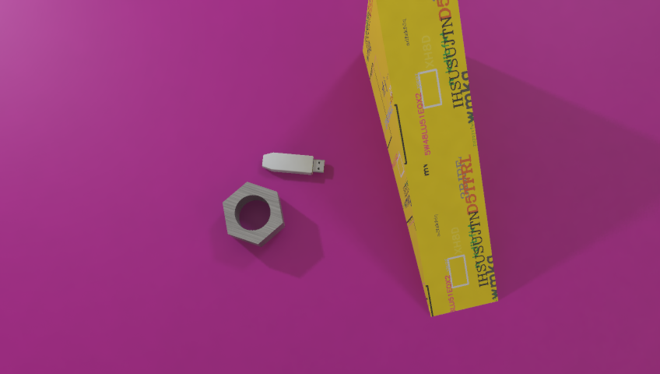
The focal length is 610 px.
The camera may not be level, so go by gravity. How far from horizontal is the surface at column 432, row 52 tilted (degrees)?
~29°
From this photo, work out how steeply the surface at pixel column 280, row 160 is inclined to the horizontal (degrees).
~0°
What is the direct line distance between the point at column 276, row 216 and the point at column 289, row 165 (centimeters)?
~3.5 centimeters
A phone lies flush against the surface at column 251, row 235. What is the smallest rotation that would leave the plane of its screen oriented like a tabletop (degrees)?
~1°
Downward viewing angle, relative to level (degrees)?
~79°
